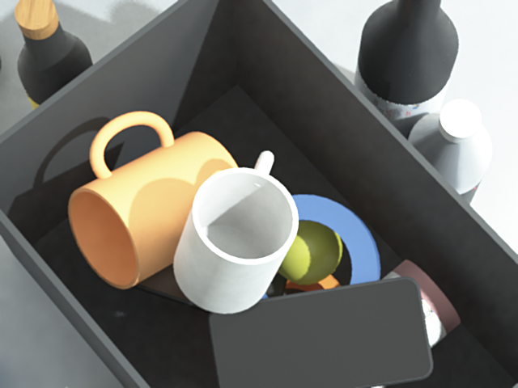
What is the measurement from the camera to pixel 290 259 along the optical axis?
1017mm

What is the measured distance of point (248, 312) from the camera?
969mm

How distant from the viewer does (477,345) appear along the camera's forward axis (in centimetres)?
110.3

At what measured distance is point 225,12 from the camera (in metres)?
1.037

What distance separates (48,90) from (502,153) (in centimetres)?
41.4

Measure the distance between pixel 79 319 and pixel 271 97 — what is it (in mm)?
294

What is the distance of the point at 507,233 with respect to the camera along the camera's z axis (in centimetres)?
113.9

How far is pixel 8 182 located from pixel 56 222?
0.467 feet

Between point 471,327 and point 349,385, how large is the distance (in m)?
0.180

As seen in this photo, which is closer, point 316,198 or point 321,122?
point 316,198

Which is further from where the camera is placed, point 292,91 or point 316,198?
point 292,91

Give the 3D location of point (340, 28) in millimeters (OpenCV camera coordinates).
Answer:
(76, -155, 1206)

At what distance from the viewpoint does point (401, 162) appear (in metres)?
0.958

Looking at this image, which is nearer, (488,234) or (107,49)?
(488,234)

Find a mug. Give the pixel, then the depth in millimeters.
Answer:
(141, 200), 946 millimeters

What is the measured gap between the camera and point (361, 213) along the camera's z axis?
1136mm

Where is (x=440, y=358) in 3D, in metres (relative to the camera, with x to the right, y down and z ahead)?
(0.155, 0.141, 1.099)

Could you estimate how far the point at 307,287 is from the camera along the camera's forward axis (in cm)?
110.5
